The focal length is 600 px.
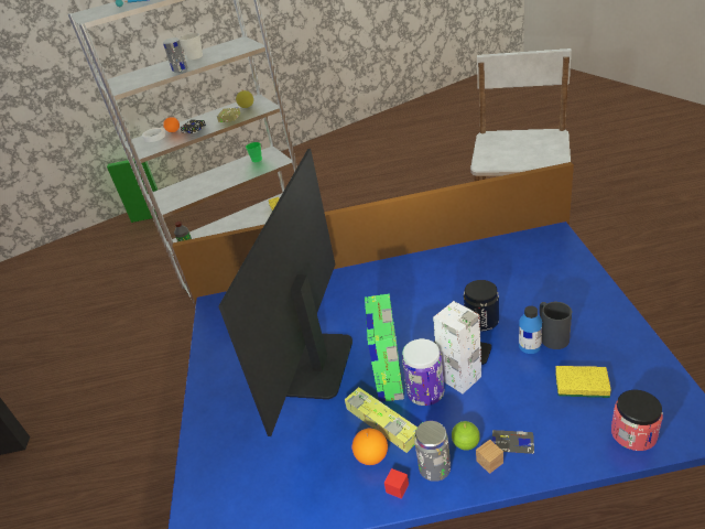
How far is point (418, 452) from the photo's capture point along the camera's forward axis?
3.944ft

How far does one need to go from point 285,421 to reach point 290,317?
10.09 inches

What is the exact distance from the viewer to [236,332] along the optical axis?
110.4 centimetres

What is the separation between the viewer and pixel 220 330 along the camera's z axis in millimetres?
1727

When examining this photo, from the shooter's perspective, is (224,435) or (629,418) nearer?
(629,418)

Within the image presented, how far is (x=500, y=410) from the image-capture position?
135.4cm

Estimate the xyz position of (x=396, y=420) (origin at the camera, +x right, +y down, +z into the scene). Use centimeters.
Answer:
(9.7, 34.7, 133.1)

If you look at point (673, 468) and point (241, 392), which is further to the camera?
point (241, 392)

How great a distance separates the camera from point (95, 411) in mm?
2541

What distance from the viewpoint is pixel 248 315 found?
1154 mm

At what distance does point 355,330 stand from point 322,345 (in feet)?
0.49

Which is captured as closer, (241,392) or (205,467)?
(205,467)

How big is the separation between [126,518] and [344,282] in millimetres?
1176

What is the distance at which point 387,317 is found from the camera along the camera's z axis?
1.36 m

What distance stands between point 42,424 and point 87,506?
1.763 feet

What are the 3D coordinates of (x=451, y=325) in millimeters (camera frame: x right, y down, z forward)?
(215, 133, 1305)

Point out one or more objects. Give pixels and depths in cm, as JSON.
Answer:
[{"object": "box", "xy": [383, 347], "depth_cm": 131.9}, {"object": "card", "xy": [513, 441], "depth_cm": 128.4}, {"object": "mug", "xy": [555, 328], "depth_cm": 143.4}, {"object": "sponge", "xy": [583, 381], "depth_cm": 135.1}]

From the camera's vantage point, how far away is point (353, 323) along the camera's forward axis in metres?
1.66
